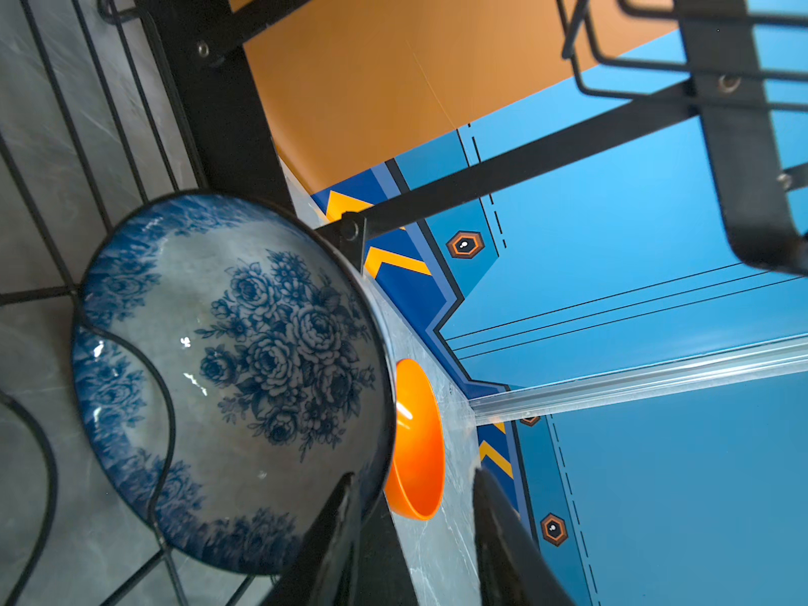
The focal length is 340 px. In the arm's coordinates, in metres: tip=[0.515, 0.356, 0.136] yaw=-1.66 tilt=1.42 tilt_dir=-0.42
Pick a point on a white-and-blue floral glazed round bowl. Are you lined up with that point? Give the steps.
White-and-blue floral glazed round bowl: at (214, 281)
Going straight down, the gripper lands at: (187, 520)
Offset right in the image ≈ -0.037 m, ignoring height (the point only appears right of the landing spot because of the viewpoint)
Offset up in the image ≈ 0.073 m
Image right, in the arm's axes = (cos(yaw), sin(yaw)) = (cos(-1.66), sin(-1.66)) = (-0.089, -0.996)
Image up, in the arm's axes = (-sin(yaw), cos(yaw)) = (0.996, -0.089)
Move = offset right × image right + offset up × image up = -0.037 × (-0.089, -0.996) + 0.073 × (0.996, -0.089) = (0.076, 0.030) m
Target = tip + move = (0.515, 0.356) + (0.076, 0.030) = (0.591, 0.386) m
Length of the move = √(0.076² + 0.030²) = 0.082 m
Lined up (within 0.02 m)? 0.082 ≥ 0.02, so no
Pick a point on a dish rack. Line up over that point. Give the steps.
Dish rack: at (194, 32)
Going straight down, the gripper lands at: (187, 520)
Offset right in the image ≈ -0.099 m, ignoring height (the point only appears right of the landing spot because of the viewpoint)
Offset up in the image ≈ 0.168 m
Image right, in the arm's axes = (cos(yaw), sin(yaw)) = (cos(-1.66), sin(-1.66)) = (-0.089, -0.996)
Image up, in the arm's axes = (-sin(yaw), cos(yaw)) = (0.996, -0.089)
Move = offset right × image right + offset up × image up = -0.099 × (-0.089, -0.996) + 0.168 × (0.996, -0.089) = (0.176, 0.084) m
Target = tip + move = (0.515, 0.356) + (0.176, 0.084) = (0.691, 0.440) m
Length of the move = √(0.176² + 0.084²) = 0.195 m
Lined up already (within 0.02 m)? 0.195 ≥ 0.02, so no
